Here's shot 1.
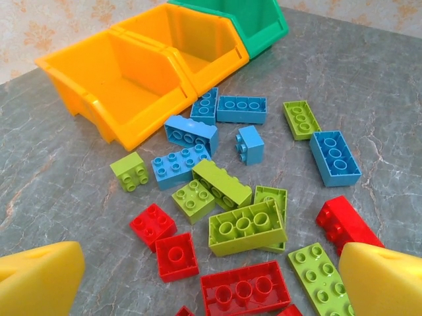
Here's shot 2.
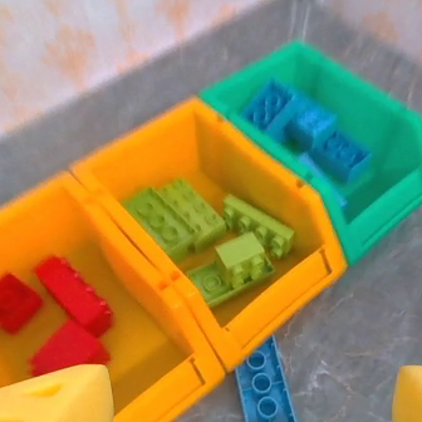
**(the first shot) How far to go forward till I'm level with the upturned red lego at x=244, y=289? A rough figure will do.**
69 mm

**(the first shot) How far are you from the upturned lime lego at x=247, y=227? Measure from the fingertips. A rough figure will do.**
131 mm

